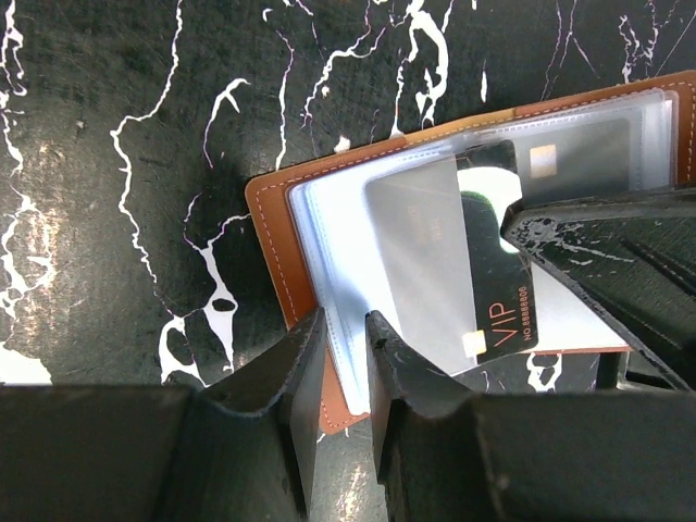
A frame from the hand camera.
### How big is the sideways gap from the hand to the black VIP credit card at pixel 486,169, and which way? Use centimeters.
Right: 4.9 cm.

### distance gripper fingertips→the card holder at pixel 266,190? Use centimeters.
5.1 cm.

### Along the approach axis only, how far from the fingertips to the black VIP credit card at pixel 486,169? Use centimeters.
3.7 cm.

